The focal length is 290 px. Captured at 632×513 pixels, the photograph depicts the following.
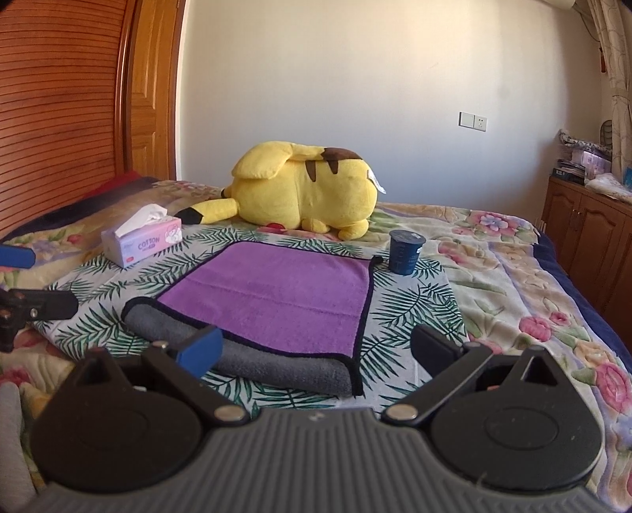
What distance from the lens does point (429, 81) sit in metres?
1.343

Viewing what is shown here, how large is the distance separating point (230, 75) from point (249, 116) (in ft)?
1.068

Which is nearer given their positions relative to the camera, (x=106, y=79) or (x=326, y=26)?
(x=106, y=79)

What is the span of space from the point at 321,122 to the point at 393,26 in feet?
2.499

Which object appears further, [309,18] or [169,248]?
[309,18]

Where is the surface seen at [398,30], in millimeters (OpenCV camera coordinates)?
(467, -1310, 1250)

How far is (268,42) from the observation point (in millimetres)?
1431

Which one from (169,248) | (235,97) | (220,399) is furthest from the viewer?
(235,97)

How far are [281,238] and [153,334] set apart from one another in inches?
14.71

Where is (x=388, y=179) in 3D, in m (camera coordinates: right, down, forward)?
(0.419, -0.464, 1.640)

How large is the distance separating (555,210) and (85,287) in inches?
79.88

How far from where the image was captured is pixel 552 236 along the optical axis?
1303mm

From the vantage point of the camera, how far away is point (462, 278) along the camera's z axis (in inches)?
21.89

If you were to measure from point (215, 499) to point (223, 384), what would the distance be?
0.836 feet

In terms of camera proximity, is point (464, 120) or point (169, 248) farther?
point (464, 120)

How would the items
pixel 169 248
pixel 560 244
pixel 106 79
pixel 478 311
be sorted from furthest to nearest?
pixel 560 244, pixel 106 79, pixel 169 248, pixel 478 311

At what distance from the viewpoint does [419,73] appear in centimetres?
134.0

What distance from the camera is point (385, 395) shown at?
0.871 ft

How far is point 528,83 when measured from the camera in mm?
1158

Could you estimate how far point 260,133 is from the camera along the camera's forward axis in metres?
1.700

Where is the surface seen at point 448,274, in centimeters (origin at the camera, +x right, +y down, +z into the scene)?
(27.0, 3.3, 56.0)

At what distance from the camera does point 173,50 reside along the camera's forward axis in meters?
1.441

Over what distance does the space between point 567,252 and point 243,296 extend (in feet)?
5.270
